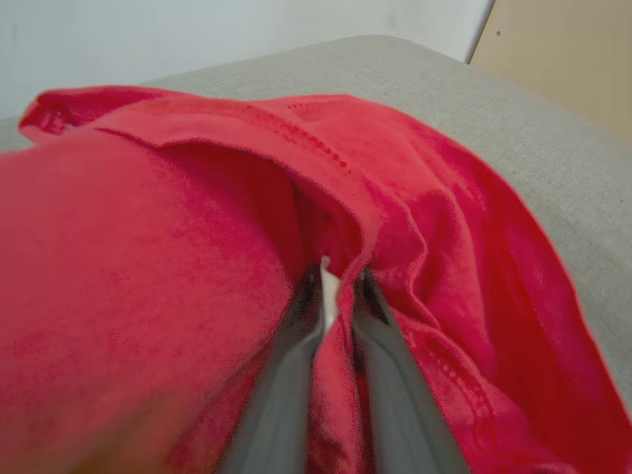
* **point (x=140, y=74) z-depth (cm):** 46.9
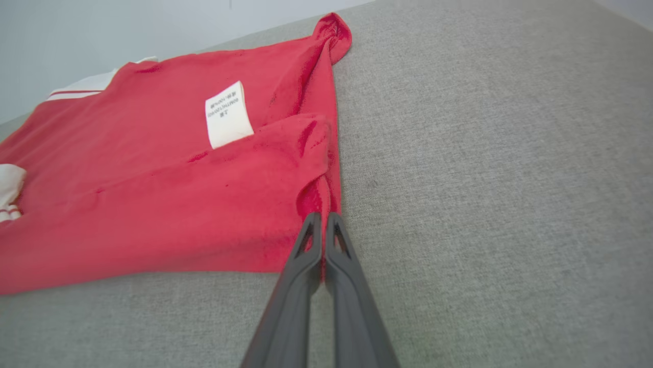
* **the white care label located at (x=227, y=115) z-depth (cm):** 18.4
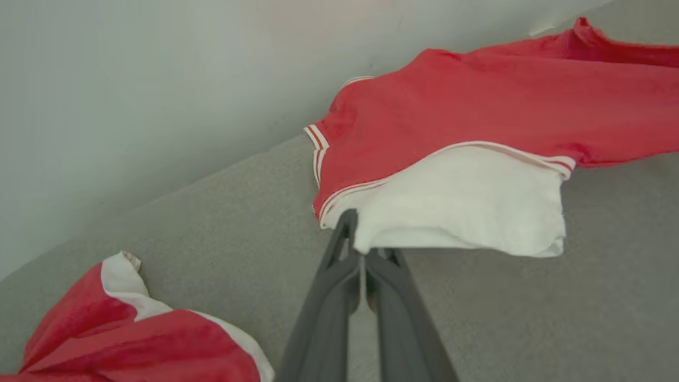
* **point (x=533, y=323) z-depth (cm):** 23.6
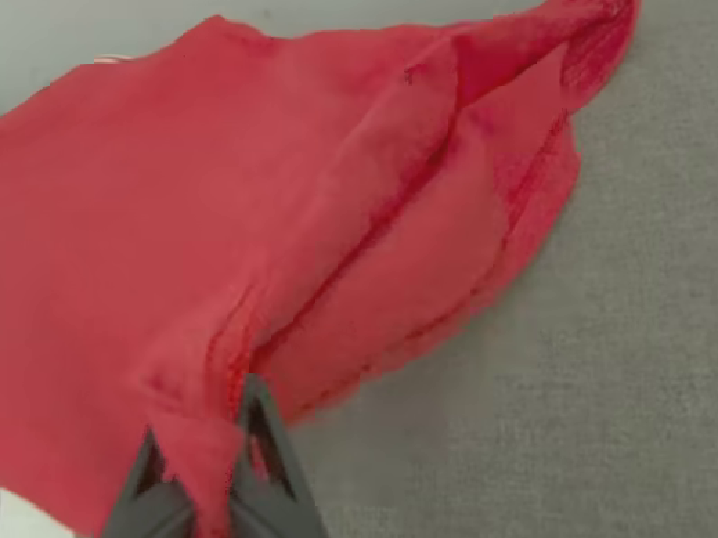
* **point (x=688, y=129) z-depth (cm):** 26.8
